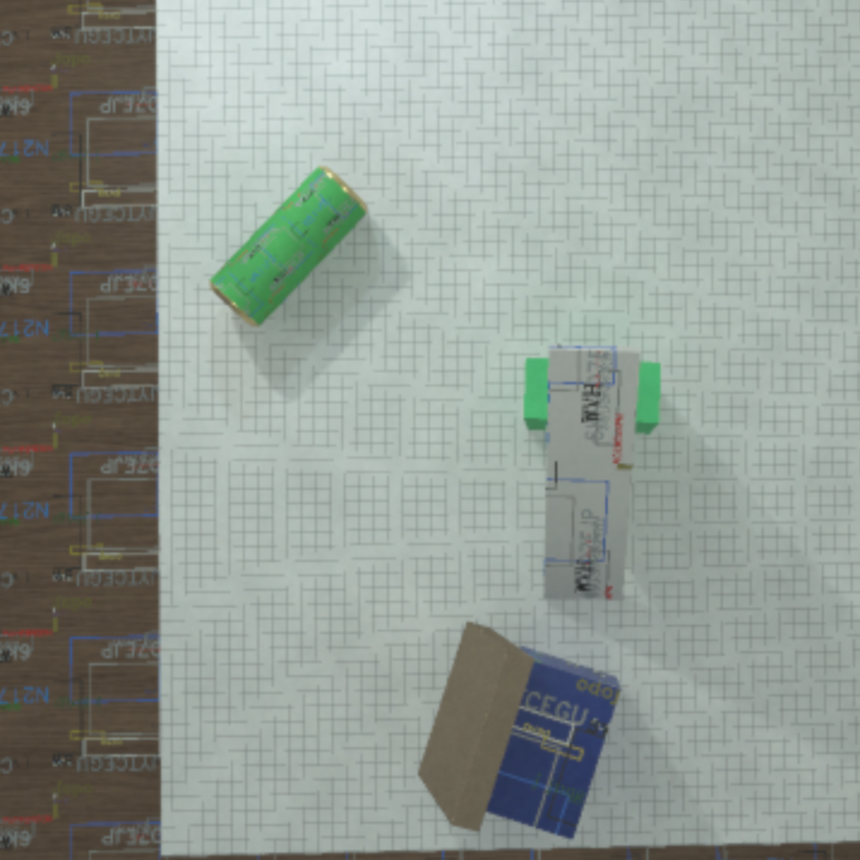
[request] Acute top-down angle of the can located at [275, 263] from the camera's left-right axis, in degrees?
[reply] 47
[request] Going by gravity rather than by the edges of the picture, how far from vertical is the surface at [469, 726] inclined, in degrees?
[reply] 17
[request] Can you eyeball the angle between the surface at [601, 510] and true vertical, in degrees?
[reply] 47
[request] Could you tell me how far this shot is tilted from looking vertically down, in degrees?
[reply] 7
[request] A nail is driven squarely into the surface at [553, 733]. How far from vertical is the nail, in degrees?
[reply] 0
